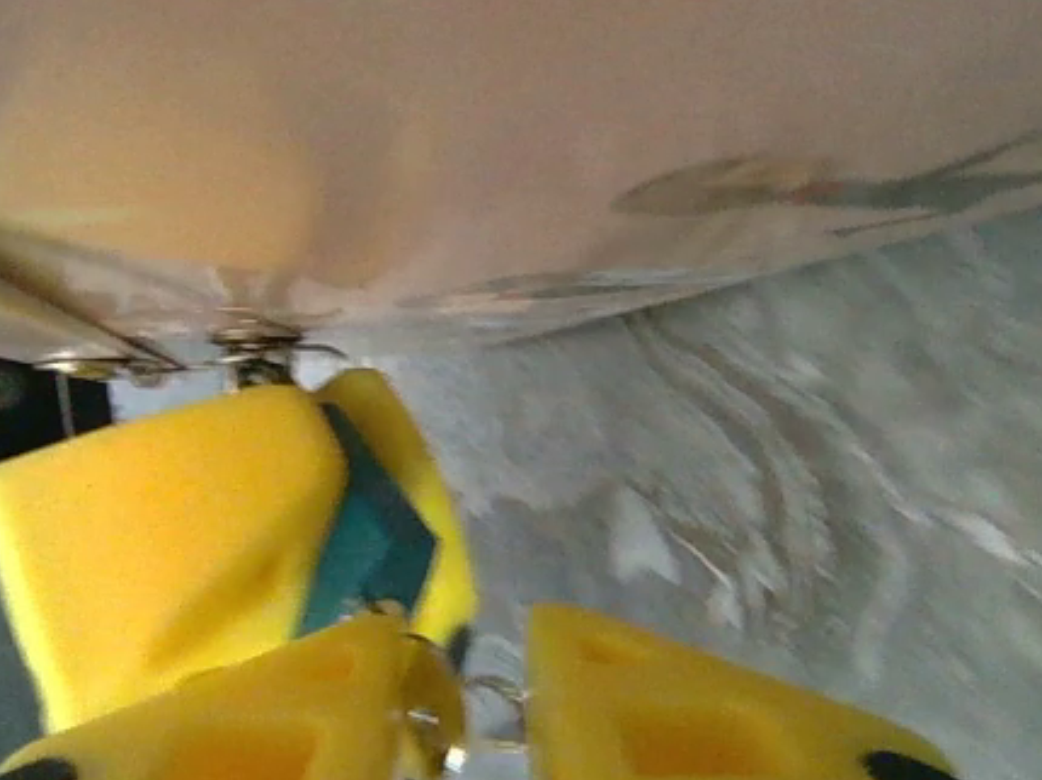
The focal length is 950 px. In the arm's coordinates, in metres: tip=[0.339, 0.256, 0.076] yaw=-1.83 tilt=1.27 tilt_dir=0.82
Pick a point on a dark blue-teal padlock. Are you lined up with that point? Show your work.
Dark blue-teal padlock: at (379, 529)
Where the gripper would land if lowered vertically: (936, 590)
Error right in the picture ≈ -0.006 m
Error up in the picture ≈ 0.012 m
Picture right, in the arm's axes = (cos(yaw), sin(yaw)) = (cos(-1.83), sin(-1.83)) = (-0.256, -0.967)
Picture up, in the arm's axes = (-sin(yaw), cos(yaw)) = (0.967, -0.256)
Move = error right × picture right + error up × picture up = -0.006 × (-0.256, -0.967) + 0.012 × (0.967, -0.256) = (0.013, 0.003) m
Target = tip + move = (0.339, 0.256) + (0.013, 0.003) = (0.352, 0.259) m
Distance to move = √(0.013² + 0.003²) = 0.013 m
Lined up (within 0.02 m)? 0.013 < 0.02, so yes
